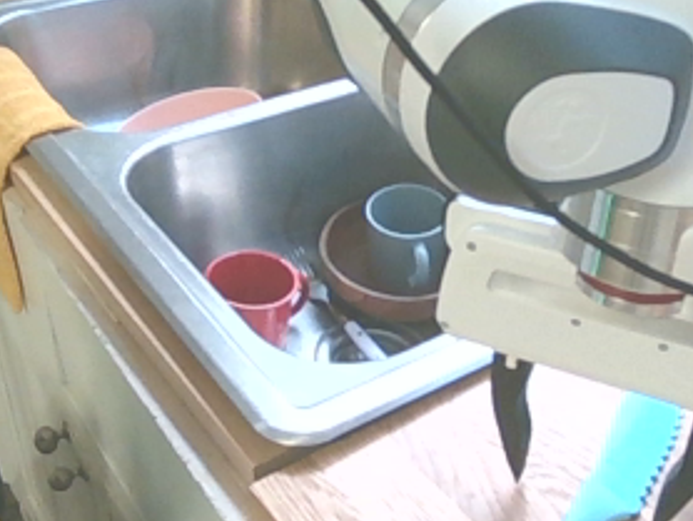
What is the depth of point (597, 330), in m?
0.505
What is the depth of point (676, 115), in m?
0.387
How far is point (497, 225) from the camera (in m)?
0.509
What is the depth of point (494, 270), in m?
0.522
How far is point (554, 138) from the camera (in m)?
0.376
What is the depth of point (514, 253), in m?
0.508
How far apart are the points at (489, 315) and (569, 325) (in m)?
0.044
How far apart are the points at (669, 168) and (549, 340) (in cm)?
13.2
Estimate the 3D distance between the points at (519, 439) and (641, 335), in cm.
11.3
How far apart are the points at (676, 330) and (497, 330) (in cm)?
9.4
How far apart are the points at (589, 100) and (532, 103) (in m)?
0.023
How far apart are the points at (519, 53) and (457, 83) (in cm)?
2.5
